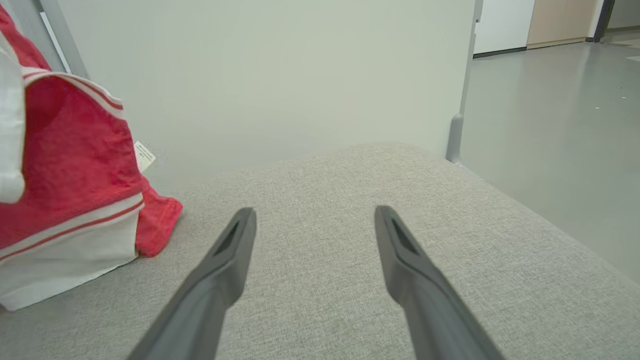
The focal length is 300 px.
(1) From the camera, how far is the spot at (x=431, y=15)? A rough figure will do.
Solution: 0.79 m
(2) With the garment near (x=58, y=174) as zero, what's the depth of the spot at (x=368, y=131)? A rough figure will do.
Solution: 0.66 m
(3) I'd like to know which is nearer the camera: the spot at (x=500, y=251) or the spot at (x=525, y=94).
Solution: The spot at (x=500, y=251)
(4) From this vantage point, how far off is the spot at (x=584, y=23)? A rough figure will do.
Solution: 3.34 m
(5) Estimate the camera's range to the spot at (x=335, y=3). A rough figure will do.
Solution: 0.70 m
(6) Work out how far the spot at (x=139, y=115) is from the camera's viewpoint. A rough figure will do.
Solution: 0.67 m
